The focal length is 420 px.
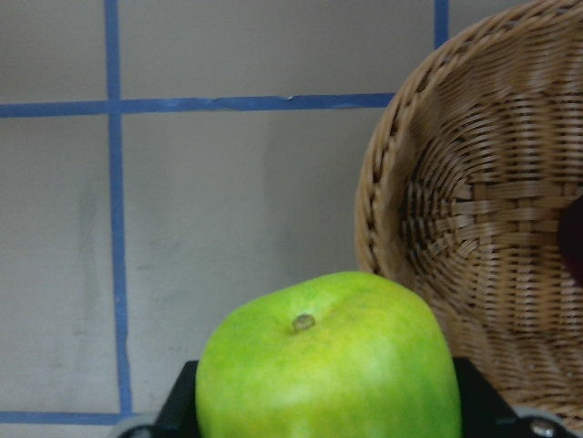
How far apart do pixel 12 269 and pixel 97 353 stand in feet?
0.298

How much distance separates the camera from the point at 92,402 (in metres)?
0.328

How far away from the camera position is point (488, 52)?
9.74 inches

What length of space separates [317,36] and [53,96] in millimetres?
197

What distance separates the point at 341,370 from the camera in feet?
0.417

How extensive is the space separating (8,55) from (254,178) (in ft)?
0.662

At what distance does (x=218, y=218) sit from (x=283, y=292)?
0.152 meters

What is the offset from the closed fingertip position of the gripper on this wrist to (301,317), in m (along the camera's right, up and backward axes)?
(-0.009, 0.022, 0.007)

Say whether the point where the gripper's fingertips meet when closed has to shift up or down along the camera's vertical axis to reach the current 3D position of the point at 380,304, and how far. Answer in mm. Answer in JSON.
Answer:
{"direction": "up", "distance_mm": 28}

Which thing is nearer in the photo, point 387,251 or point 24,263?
point 387,251

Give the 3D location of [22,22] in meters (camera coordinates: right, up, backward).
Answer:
(-0.197, 0.143, -0.306)

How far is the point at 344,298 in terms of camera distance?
0.519 ft

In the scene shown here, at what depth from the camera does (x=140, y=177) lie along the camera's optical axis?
31.2cm

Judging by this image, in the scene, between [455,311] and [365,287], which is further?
[455,311]

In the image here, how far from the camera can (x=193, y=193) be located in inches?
12.27

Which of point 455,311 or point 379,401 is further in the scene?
point 455,311

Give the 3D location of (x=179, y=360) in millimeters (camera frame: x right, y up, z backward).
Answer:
(-86, -108, -322)

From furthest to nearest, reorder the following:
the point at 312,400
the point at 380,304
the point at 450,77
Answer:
the point at 450,77 > the point at 380,304 > the point at 312,400

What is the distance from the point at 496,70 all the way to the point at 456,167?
0.217ft

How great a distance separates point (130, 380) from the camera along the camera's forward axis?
1.067 ft

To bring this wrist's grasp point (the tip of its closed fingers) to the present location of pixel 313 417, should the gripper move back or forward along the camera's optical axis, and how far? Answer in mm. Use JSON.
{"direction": "back", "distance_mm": 38}

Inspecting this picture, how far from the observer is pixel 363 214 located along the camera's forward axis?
244 mm

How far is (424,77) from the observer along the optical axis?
24.0 cm

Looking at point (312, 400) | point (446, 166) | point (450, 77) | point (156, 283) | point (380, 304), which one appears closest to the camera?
point (312, 400)

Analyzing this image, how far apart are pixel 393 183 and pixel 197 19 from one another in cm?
18.1

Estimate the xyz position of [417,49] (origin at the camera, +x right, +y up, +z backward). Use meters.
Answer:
(0.087, 0.119, -0.297)

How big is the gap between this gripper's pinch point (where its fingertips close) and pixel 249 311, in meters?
0.036
